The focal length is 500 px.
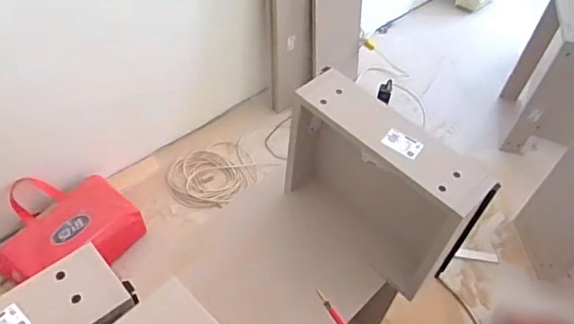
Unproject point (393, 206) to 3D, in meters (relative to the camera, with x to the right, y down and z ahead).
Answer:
(0.208, 0.086, 0.979)

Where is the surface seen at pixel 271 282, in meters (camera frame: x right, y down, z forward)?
(-0.034, 0.266, 1.103)

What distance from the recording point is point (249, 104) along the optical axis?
2187mm

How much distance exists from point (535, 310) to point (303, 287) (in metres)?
1.036

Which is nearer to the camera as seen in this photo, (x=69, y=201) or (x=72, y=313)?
(x=72, y=313)

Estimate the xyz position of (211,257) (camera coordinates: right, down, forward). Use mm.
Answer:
(-168, 211, 1112)

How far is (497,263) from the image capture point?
1.717m

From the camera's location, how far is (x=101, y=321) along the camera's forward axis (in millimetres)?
598

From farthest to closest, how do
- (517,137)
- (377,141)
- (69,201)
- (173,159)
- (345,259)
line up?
1. (517,137)
2. (173,159)
3. (69,201)
4. (345,259)
5. (377,141)

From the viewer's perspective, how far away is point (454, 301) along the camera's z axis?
64.39 inches

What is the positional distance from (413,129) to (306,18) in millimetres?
1328

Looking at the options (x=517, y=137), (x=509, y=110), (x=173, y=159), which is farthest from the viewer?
(x=509, y=110)

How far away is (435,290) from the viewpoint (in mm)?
1678

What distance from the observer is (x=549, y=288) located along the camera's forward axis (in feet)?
5.768

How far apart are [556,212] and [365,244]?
38.87 inches

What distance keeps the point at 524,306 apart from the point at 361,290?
37.98 inches

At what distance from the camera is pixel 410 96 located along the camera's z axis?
2.290 m

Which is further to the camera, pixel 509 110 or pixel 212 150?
pixel 509 110

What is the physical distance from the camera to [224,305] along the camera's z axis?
110.3 centimetres

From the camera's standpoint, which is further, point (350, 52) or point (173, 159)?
point (350, 52)

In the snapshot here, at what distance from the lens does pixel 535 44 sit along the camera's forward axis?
7.622 feet

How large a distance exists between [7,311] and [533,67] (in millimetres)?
2455

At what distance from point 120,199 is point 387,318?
0.919m
